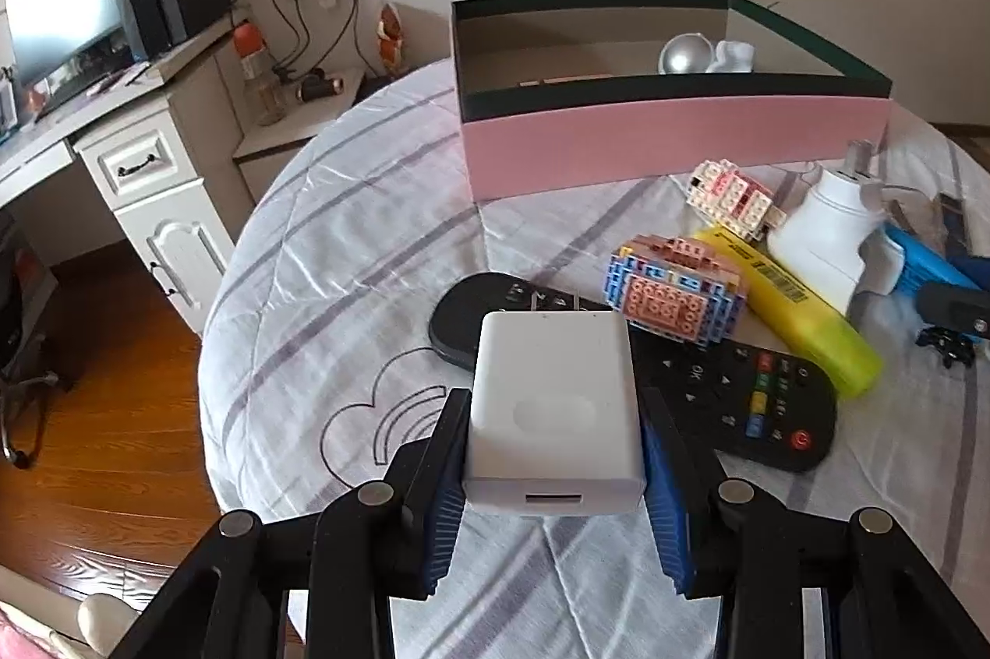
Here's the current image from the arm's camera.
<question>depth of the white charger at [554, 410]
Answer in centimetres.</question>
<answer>Approximately 10.2 centimetres.</answer>
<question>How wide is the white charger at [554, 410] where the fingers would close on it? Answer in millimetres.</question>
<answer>Approximately 36 millimetres.</answer>
